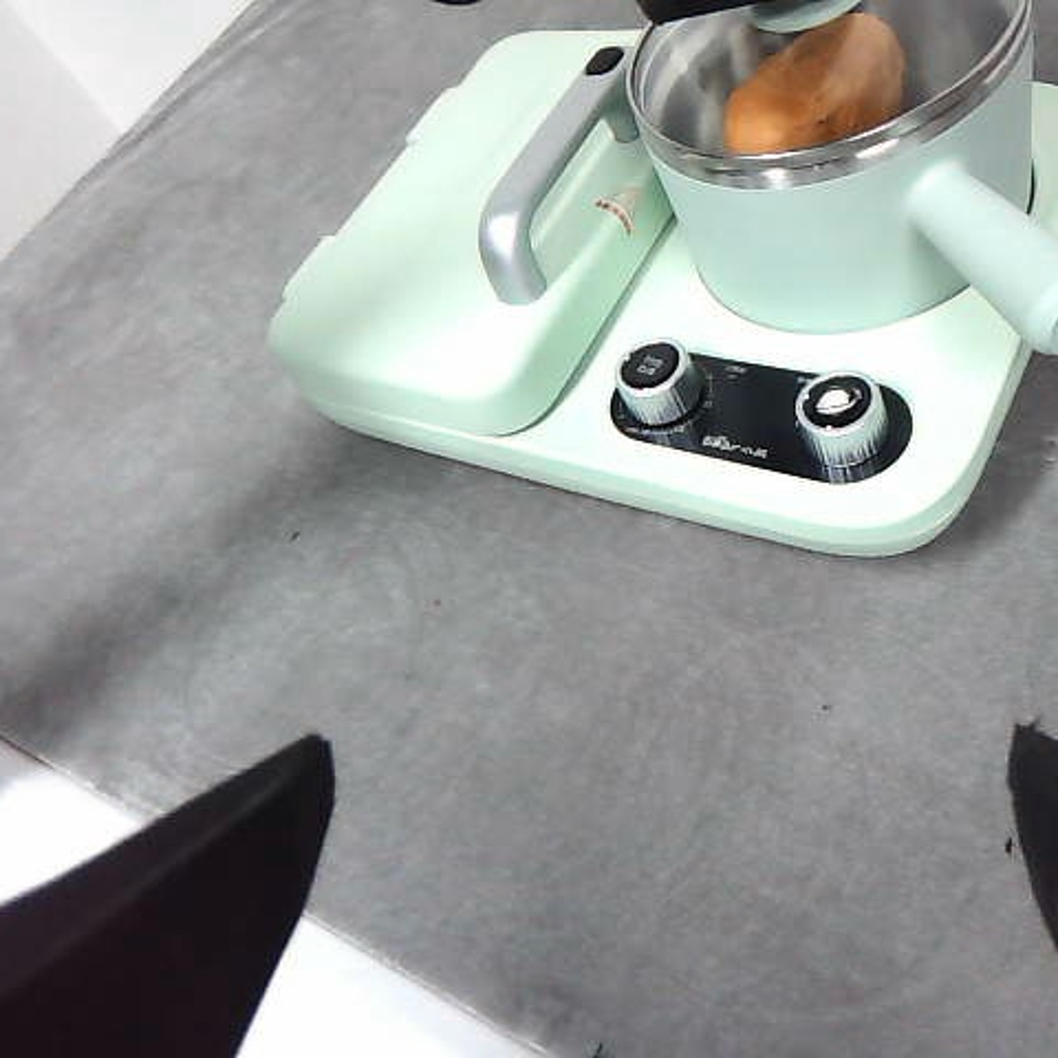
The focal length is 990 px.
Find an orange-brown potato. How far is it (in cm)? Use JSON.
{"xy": [812, 91], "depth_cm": 38.5}
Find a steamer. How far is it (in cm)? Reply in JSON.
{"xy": [829, 210], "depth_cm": 36.7}
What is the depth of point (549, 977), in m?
0.37
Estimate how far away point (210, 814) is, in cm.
10.0
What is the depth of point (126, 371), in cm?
67.6
